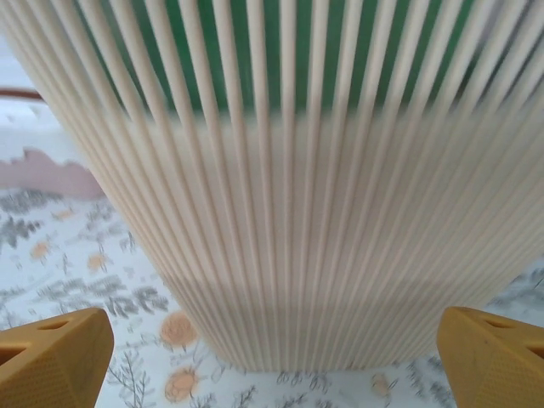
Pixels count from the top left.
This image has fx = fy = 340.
How far away from the viewer does the ribbed wall at (x=280, y=195) sit? Use a full sentence.
The distance from the camera to the ribbed wall at (x=280, y=195) is 94 mm.

what is distance of the spot at pixel (x=438, y=82) to the camera
Use a full sentence.
Measured from the camera, the spot at pixel (x=438, y=82) is 72 mm away.

At what distance from the camera does the spot at pixel (x=528, y=62) appear? Use a full sentence.
As far as I can tell, the spot at pixel (x=528, y=62) is 69 mm from the camera.

If I'm looking through this camera, how far away is the spot at pixel (x=144, y=370)? Use a full sentence.
The estimated depth of the spot at pixel (x=144, y=370) from the camera is 225 mm.

Distance from camera to the spot at pixel (x=133, y=30): does it exceed 90 mm? Write 1 for yes and 0 for no.
0

Tell me the distance from the viewpoint to the spot at pixel (x=398, y=306). Use a full sentence.
The range from the camera to the spot at pixel (x=398, y=306) is 152 mm.

